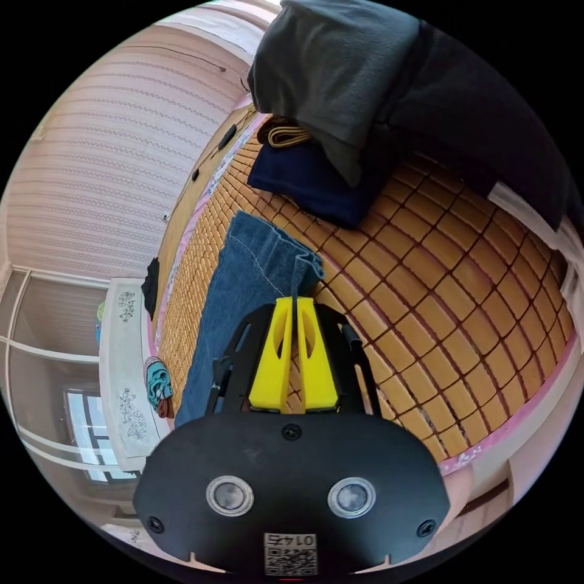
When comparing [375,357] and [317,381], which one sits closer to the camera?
[317,381]

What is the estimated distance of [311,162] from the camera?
17.2cm

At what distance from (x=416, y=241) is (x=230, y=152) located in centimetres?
77.6

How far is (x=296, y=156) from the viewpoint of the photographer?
0.607ft

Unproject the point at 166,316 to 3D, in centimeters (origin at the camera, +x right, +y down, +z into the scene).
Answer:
(-73.8, 10.4, 83.0)

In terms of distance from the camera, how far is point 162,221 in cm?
138.8

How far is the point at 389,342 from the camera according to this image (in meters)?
0.15

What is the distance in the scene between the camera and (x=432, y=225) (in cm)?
12.9

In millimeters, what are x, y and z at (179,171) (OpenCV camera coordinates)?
(-1076, -1185, 1128)

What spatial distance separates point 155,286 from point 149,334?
526 mm

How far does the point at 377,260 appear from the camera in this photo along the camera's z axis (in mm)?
168

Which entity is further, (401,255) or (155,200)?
(155,200)

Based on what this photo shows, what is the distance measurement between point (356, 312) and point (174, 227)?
1.44 metres

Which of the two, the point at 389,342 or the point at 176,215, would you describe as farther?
the point at 176,215

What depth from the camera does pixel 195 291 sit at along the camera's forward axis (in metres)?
0.51

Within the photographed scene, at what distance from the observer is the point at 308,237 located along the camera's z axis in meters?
0.23

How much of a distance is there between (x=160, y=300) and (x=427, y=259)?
150.1cm

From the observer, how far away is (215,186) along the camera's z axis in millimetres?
557

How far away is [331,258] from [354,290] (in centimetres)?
5.1

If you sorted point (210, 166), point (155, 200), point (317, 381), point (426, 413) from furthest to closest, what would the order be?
point (155, 200)
point (210, 166)
point (426, 413)
point (317, 381)

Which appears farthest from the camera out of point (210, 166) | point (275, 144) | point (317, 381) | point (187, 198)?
point (187, 198)

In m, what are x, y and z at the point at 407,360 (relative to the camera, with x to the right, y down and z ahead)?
(0.111, 0.061, 0.139)

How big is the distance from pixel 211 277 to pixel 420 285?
45.4 cm
